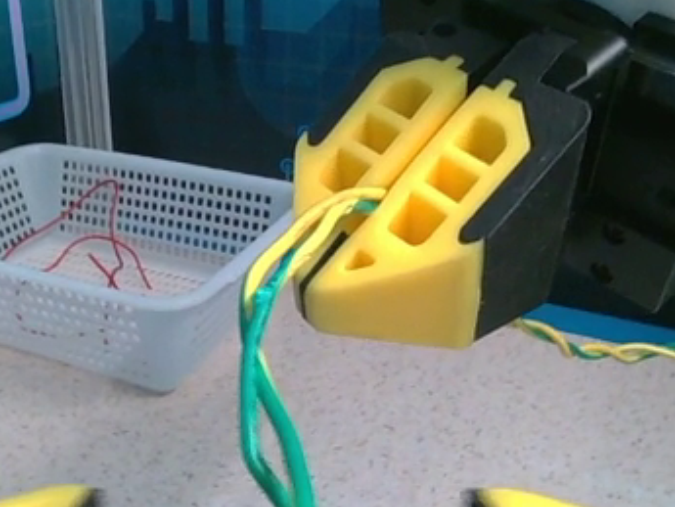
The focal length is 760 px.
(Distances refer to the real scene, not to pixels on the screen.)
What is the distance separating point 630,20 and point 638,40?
11mm

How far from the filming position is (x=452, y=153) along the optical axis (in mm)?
165

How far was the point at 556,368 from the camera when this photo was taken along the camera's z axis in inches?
25.75

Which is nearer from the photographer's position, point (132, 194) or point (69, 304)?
point (69, 304)

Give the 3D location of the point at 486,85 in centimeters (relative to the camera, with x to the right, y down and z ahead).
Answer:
(3.2, -3.7, 17.1)

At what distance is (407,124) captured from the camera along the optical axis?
17.2 centimetres

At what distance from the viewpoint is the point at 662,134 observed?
18.3cm

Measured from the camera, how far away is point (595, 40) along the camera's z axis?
0.171m

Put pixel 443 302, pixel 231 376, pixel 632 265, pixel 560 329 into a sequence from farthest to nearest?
pixel 560 329 → pixel 231 376 → pixel 632 265 → pixel 443 302

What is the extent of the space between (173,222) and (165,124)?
0.151m

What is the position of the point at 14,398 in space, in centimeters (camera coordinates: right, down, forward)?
(-25.1, 11.2, 57.2)

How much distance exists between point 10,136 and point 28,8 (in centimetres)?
13.5

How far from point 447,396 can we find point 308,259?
0.469m

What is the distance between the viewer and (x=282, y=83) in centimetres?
79.0

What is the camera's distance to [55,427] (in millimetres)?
544

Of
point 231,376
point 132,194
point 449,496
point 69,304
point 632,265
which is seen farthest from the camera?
point 132,194

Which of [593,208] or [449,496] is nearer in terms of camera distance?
[593,208]

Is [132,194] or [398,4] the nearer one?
[398,4]

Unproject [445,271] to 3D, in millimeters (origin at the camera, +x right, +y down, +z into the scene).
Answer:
(21, 4, 157)

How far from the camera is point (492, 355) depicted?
2.190ft

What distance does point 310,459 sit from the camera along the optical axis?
53.2cm

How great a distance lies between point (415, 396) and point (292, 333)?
0.430 feet

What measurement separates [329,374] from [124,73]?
1.468 ft
